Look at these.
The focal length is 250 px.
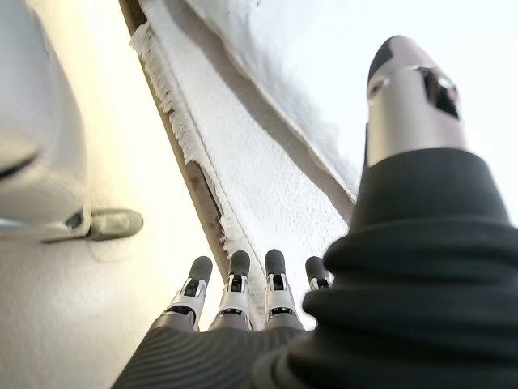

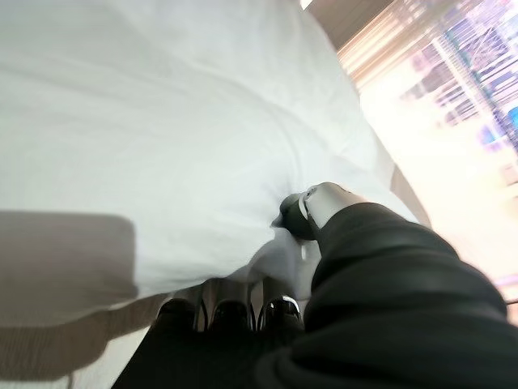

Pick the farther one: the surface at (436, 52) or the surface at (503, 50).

The surface at (436, 52) is deeper.

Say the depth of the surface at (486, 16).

I'd say 1867 millimetres.

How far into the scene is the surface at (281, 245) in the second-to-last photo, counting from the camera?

The surface at (281, 245) in the second-to-last photo sits about 410 millimetres away.

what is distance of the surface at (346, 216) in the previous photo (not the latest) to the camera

It's 410 millimetres away.

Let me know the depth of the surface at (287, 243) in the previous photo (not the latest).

410 millimetres from the camera.

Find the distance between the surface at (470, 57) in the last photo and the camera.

I'd estimate 2019 millimetres.

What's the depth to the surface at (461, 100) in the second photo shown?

I'd say 2154 millimetres.

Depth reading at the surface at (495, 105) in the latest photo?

I'd estimate 2005 millimetres.

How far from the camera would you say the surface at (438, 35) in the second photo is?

It's about 2114 millimetres away.

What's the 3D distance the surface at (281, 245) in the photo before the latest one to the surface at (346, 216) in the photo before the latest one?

I'd say 115 millimetres.

